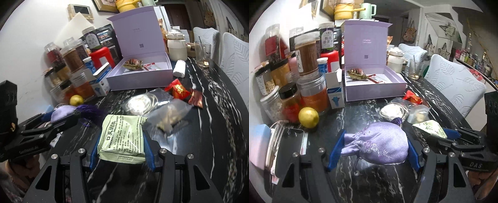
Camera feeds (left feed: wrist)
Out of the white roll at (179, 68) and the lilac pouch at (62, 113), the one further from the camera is the white roll.
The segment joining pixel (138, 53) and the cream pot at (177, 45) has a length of 19cm.
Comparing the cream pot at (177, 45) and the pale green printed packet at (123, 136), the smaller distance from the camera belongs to the pale green printed packet.
